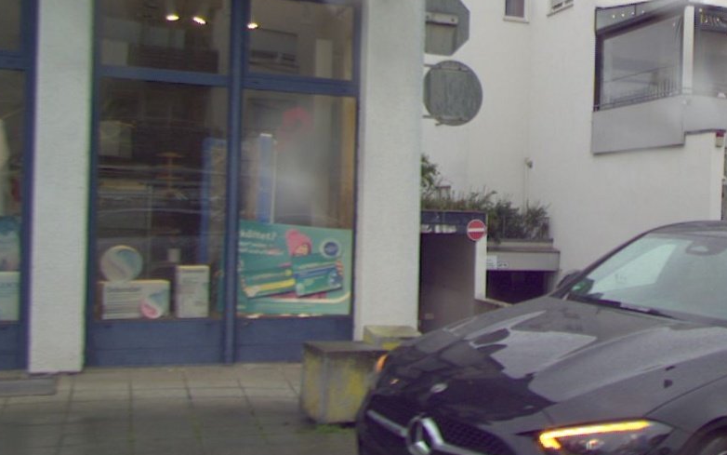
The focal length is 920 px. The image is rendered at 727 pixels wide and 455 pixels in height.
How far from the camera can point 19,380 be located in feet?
23.4

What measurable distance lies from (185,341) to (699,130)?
17.2 m

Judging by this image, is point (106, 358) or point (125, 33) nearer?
point (106, 358)

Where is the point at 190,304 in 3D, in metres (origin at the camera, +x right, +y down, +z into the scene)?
(-1.33, 0.59, 7.81)

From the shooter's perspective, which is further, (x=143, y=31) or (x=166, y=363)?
(x=143, y=31)

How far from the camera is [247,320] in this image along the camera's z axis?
7.78 m

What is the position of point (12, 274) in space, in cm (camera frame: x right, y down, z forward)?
(-252, 33, 746)

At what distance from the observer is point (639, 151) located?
24434 millimetres

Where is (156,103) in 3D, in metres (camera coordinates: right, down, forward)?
(-3.17, -1.90, 15.50)

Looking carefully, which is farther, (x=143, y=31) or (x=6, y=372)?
(x=143, y=31)

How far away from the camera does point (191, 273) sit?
7.77 metres

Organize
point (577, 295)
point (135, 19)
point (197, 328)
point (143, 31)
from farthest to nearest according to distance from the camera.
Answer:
point (143, 31) > point (135, 19) > point (197, 328) > point (577, 295)

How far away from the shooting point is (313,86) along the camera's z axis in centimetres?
788

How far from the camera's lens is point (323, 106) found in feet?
27.5

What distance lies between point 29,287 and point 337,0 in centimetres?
319

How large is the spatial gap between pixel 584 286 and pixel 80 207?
5.49 meters

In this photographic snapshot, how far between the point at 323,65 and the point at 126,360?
288cm

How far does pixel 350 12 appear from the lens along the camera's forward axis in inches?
323

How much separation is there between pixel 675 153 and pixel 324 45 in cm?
1656

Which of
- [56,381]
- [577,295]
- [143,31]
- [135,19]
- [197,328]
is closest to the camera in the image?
[577,295]

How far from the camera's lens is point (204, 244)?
354 inches

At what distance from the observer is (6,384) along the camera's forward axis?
7033mm

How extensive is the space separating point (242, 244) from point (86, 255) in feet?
4.05
